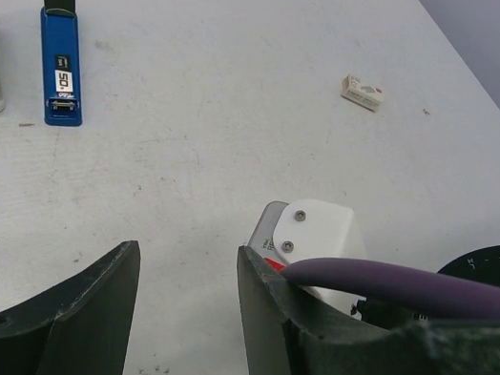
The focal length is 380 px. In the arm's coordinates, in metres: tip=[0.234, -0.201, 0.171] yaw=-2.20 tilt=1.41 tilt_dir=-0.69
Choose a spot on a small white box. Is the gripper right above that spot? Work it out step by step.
Small white box: pixel (359, 92)
Where the gripper would land: (124, 330)
Offset right in the image ≈ 0.257 m
Offset up in the image ≈ 0.307 m
Image right, in the arm's axes = (cos(yaw), sin(yaw)) = (cos(-2.20), sin(-2.20)) = (-0.589, -0.808)
Image up, in the arm's axes = (-sin(yaw), cos(yaw)) = (0.808, -0.589)
Move = offset right × image right + offset up × image up = 0.257 × (-0.589, -0.808) + 0.307 × (0.808, -0.589) = (0.097, -0.388) m
New position = tip + move = (0.234, -0.201) + (0.097, -0.388) = (0.331, -0.589) m
Distance to move = √(0.097² + (-0.388)²) = 0.400 m
Lined up (within 0.02 m)? 0.400 ≥ 0.02, so no
